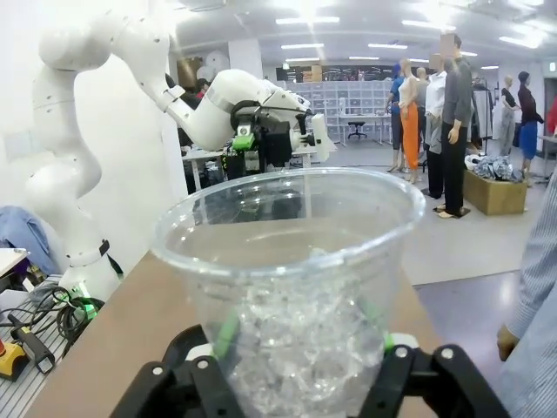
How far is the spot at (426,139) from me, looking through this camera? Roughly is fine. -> 3.5 m
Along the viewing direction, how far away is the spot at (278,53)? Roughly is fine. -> 5.2 m
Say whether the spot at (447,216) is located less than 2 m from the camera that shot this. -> No
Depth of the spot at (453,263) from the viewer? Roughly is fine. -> 2.2 m
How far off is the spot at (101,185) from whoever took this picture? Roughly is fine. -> 1.8 m
